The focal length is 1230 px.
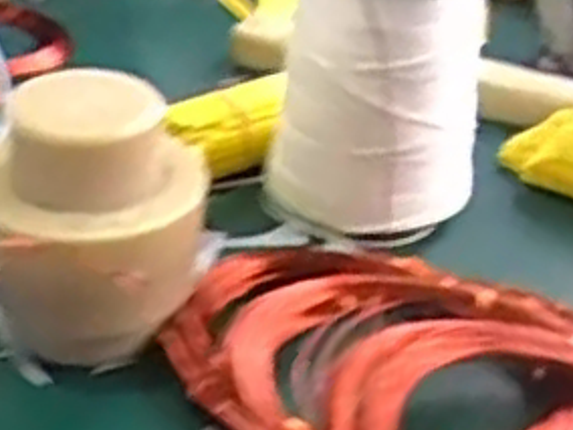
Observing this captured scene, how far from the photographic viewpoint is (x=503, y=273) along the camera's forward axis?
0.739 metres

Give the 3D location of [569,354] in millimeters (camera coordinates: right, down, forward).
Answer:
(136, 67, 591)

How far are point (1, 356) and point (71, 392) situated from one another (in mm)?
47

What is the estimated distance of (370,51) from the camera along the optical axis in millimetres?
664

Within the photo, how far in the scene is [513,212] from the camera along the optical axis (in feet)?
2.518

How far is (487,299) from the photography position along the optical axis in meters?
0.644

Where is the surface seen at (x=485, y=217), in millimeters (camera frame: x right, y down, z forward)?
(122, 1, 760)

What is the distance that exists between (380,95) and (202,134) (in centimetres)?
12.9

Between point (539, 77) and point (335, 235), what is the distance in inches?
9.71

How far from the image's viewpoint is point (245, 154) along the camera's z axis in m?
0.763

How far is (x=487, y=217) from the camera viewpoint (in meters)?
0.759

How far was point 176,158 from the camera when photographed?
1.999ft

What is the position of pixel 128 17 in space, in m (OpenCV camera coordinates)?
(-0.137, -0.171, 1.067)

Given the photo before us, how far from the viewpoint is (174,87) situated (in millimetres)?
1084

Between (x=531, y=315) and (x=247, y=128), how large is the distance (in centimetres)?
21.9

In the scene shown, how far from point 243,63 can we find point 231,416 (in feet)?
1.960

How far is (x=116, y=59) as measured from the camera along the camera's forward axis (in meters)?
1.068
